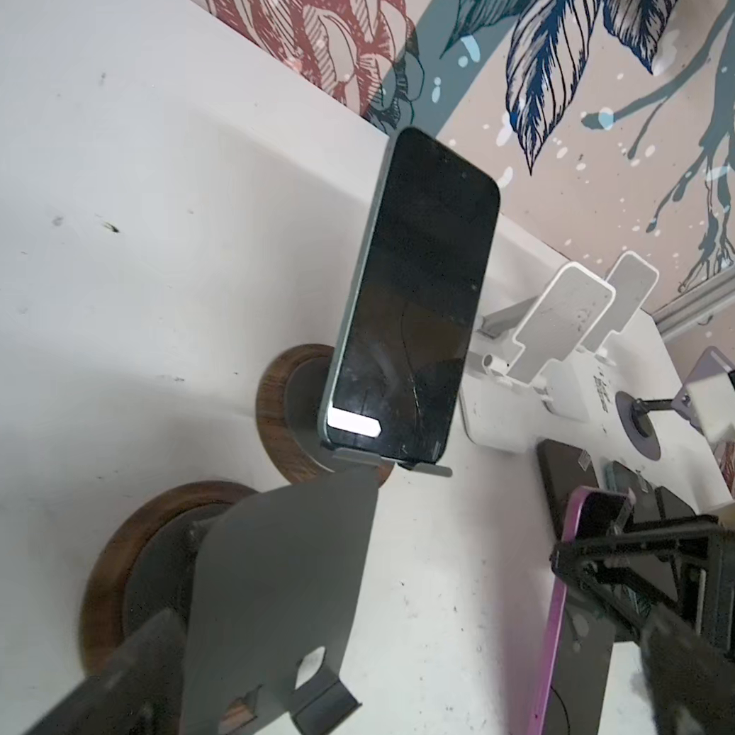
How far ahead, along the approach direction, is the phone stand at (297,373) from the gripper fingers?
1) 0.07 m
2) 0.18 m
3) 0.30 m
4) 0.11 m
2)

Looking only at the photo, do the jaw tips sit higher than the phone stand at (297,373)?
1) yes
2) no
2)

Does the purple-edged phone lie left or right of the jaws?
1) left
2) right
2)

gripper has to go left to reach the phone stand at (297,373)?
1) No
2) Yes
2)

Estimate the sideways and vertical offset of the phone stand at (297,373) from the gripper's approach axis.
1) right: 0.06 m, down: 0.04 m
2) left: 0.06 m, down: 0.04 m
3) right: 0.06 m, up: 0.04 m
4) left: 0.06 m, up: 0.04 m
2)

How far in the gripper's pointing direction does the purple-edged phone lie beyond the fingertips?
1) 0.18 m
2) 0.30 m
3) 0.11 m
3)

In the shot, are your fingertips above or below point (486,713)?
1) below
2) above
2)

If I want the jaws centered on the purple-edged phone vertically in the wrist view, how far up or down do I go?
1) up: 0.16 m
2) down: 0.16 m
2)

